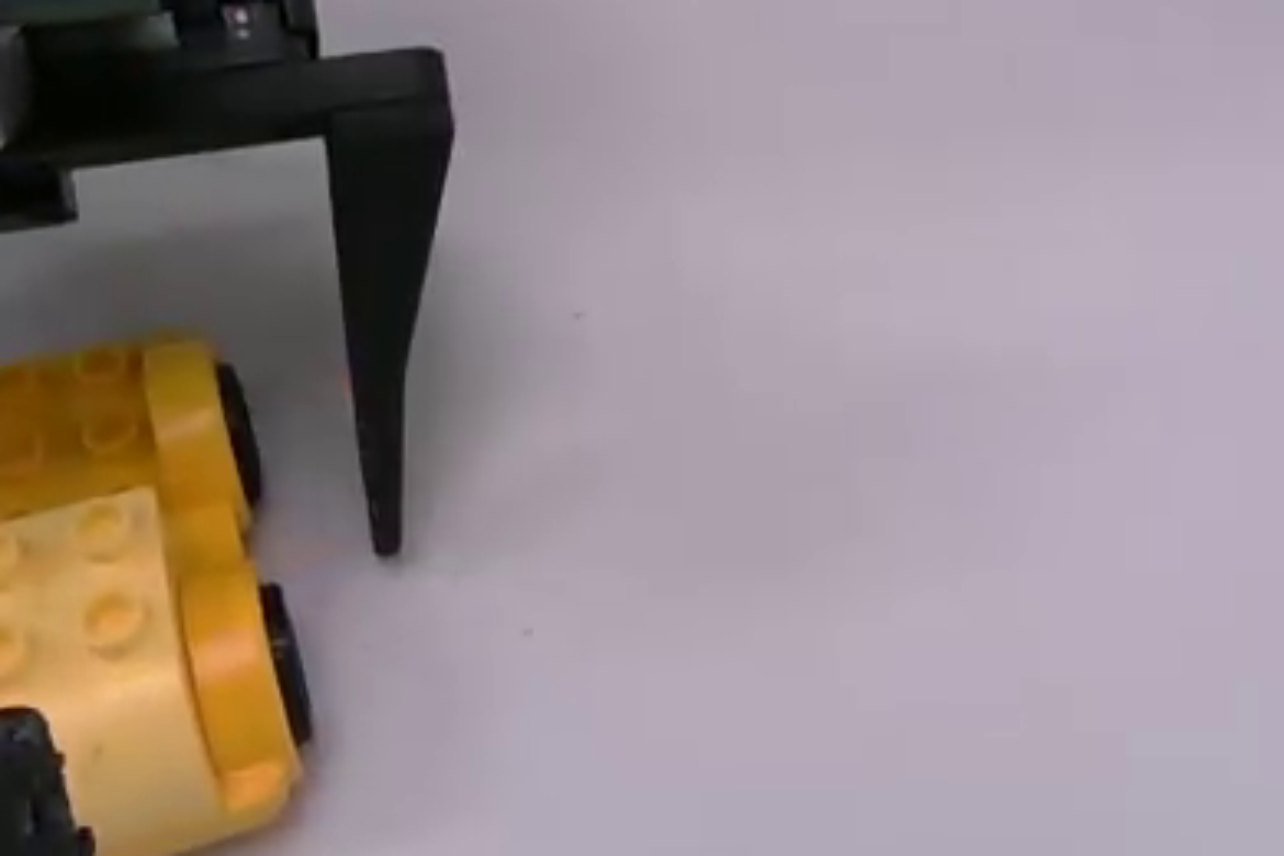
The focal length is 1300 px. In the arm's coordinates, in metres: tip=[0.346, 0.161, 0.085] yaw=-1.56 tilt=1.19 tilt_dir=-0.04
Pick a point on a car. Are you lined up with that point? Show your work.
Car: at (74, 702)
Spot straight below the gripper: below the image
Gap right in the image ≈ -0.078 m
Gap up in the image ≈ 0.042 m
Image right, in the arm's axes = (cos(yaw), sin(yaw)) = (cos(-1.56), sin(-1.56)) = (0.011, -1.000)
Image up, in the arm's axes = (-sin(yaw), cos(yaw)) = (1.000, 0.011)
Move = gap right × image right + gap up × image up = -0.078 × (0.011, -1.000) + 0.042 × (1.000, 0.011) = (0.041, 0.078) m
Target = tip + move = (0.346, 0.161) + (0.041, 0.078) = (0.387, 0.239) m
Length of the move = √(0.041² + 0.078²) = 0.088 m
Lined up (within 0.02 m)? 0.088 ≥ 0.02, so no
